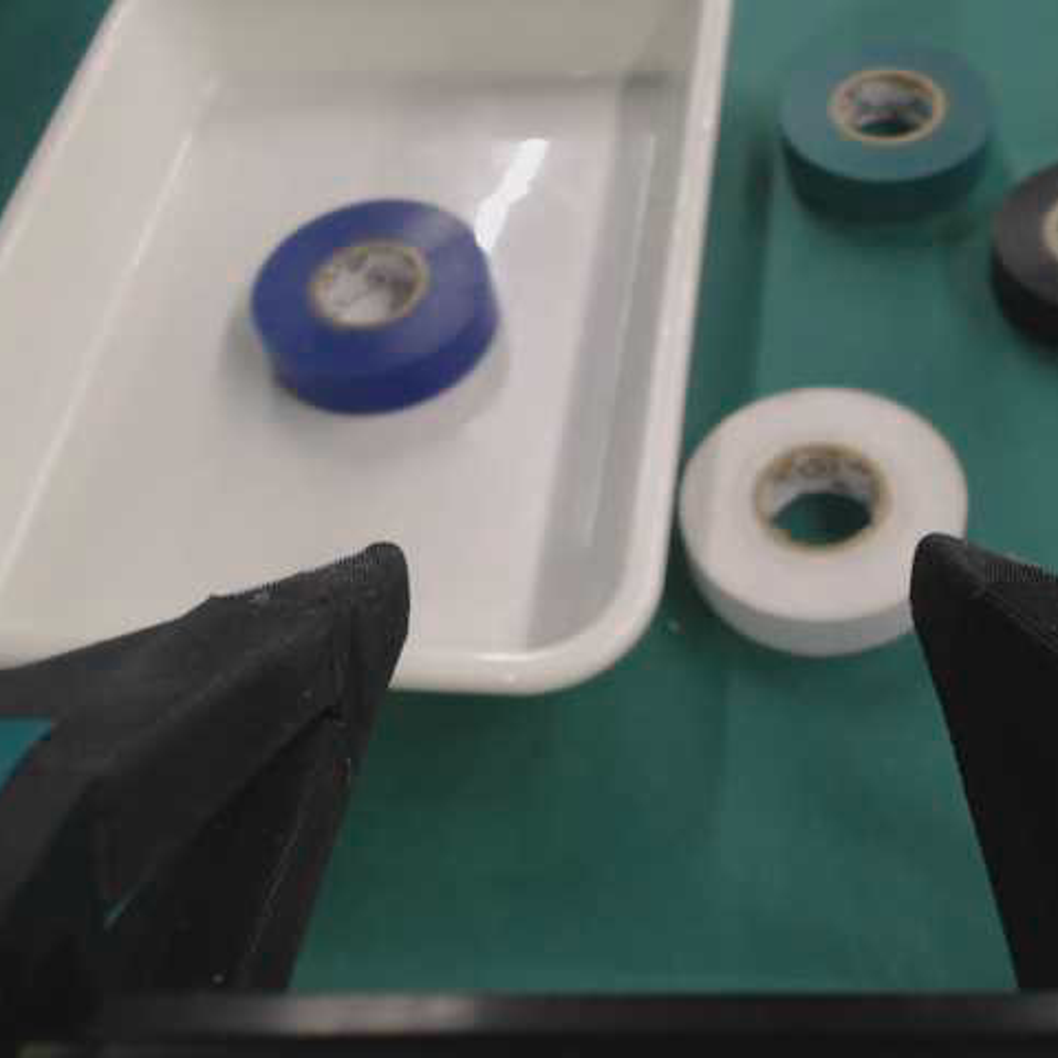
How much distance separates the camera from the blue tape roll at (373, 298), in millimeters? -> 447 mm.
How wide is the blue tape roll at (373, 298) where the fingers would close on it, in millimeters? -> 71 mm.
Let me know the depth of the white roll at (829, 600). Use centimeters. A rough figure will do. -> 36 cm.
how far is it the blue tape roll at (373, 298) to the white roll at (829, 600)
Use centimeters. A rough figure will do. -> 18 cm.
